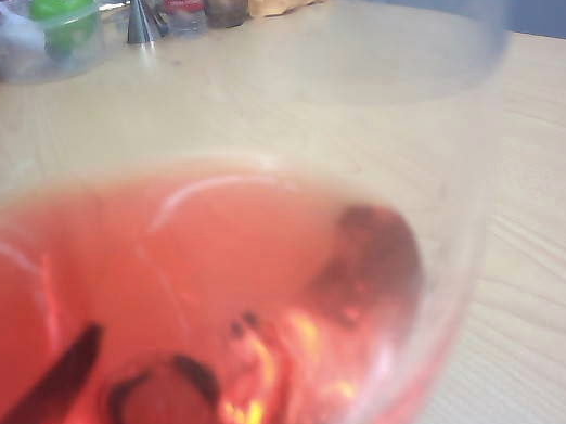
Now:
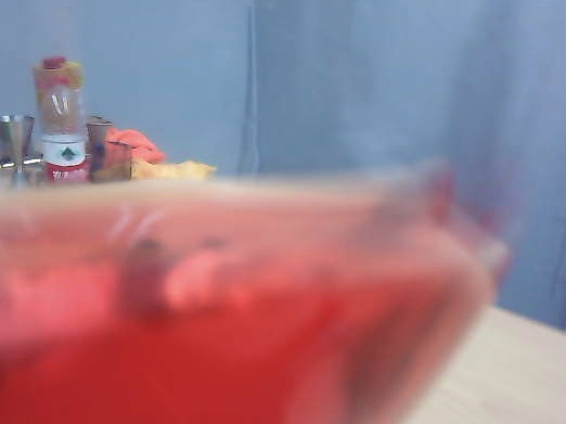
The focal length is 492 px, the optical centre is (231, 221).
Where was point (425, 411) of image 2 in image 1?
out of view
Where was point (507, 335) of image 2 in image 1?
out of view
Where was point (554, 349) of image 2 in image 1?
out of view
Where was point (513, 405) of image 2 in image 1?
out of view
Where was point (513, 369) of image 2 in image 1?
out of view
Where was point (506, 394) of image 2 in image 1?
out of view
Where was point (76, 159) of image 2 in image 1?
out of view
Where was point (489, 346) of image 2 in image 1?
out of view
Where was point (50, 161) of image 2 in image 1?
out of view
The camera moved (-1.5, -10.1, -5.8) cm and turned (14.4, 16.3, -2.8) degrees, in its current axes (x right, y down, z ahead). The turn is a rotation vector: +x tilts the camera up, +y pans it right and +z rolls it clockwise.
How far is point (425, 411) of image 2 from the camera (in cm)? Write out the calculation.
Match in image 1: out of view, so can't triangulate
Depth ≈ 42.3 cm
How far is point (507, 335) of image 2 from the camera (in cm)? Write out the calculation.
Match in image 1: out of view, so can't triangulate
Depth ≈ 54.5 cm
